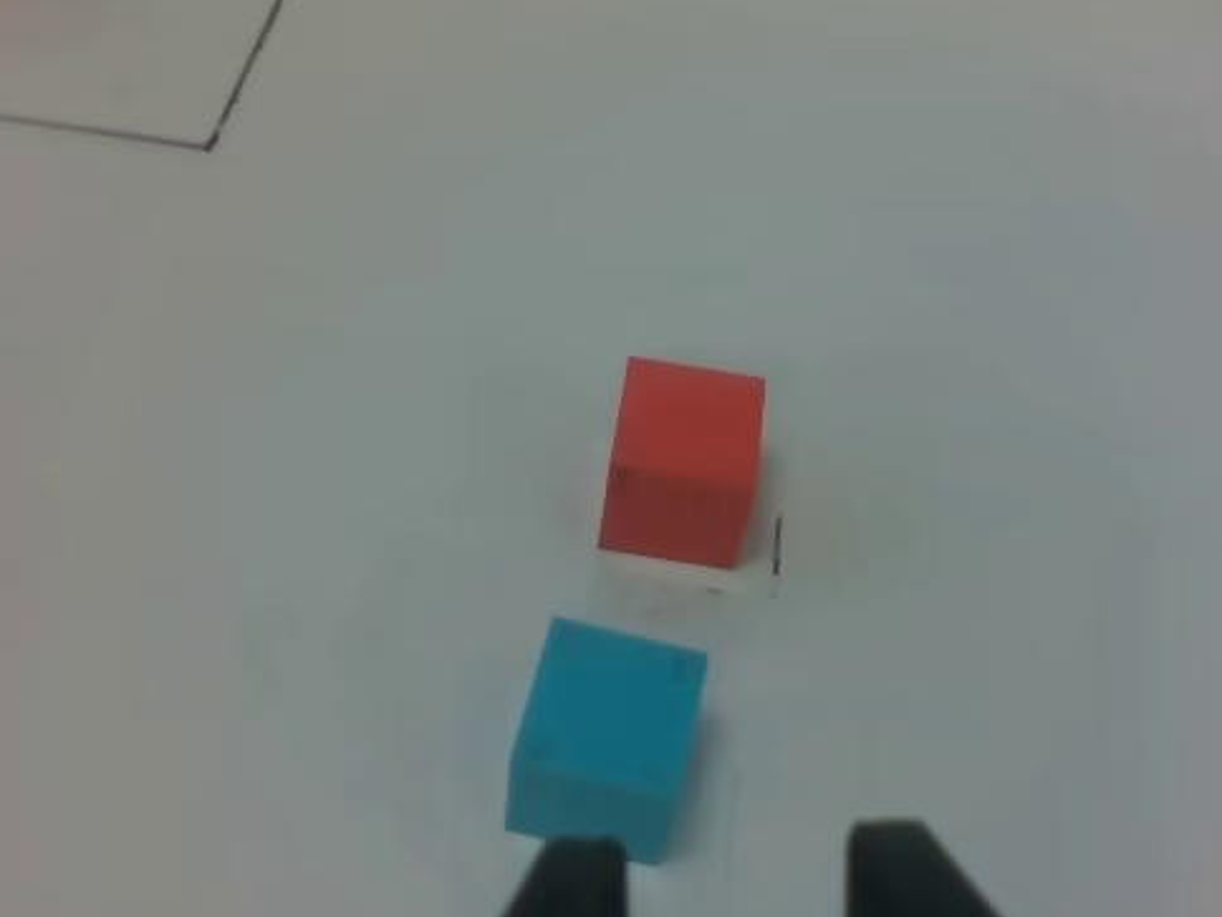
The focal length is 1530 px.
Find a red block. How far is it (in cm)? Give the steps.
Location: (685, 455)
Edges: (670, 560), (700, 370)
Size in pixels = sqrt((700 - 670)^2 + (560 - 370)^2) = 192 px
Real size: about 5.3 cm
Depth = focal length * real size / size in pixels = 1530 * 5.3 / 192 = 42.2 cm
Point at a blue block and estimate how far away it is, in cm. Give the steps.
Location: (612, 708)
Edges: (524, 720), (690, 762)
Size in pixels = sqrt((690 - 524)^2 + (762 - 720)^2) = 171 px
Real size: about 4.0 cm
Depth = focal length * real size / size in pixels = 1530 * 4.0 / 171 = 35.8 cm
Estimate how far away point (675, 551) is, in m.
0.43
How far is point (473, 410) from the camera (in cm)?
45.8
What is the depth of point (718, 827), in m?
0.38
